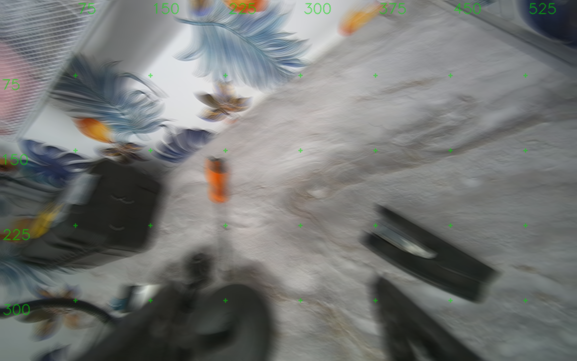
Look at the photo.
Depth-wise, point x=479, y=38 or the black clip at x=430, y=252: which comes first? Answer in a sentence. Depth-wise, of point x=479, y=38 and the black clip at x=430, y=252, the nearer is the black clip at x=430, y=252.
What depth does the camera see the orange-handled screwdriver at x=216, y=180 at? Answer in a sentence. The image puts the orange-handled screwdriver at x=216, y=180 at a depth of 451mm.
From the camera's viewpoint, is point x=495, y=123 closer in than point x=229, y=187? yes
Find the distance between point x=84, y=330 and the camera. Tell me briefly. The estimated depth of point x=84, y=330 from the camera is 538mm.
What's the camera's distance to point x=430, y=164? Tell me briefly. The image puts point x=430, y=164 at a depth of 249mm.
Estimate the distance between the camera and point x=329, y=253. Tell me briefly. From the lens, point x=329, y=253 is about 271mm away.
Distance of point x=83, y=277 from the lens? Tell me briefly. The range from the camera to point x=83, y=277 is 702mm.
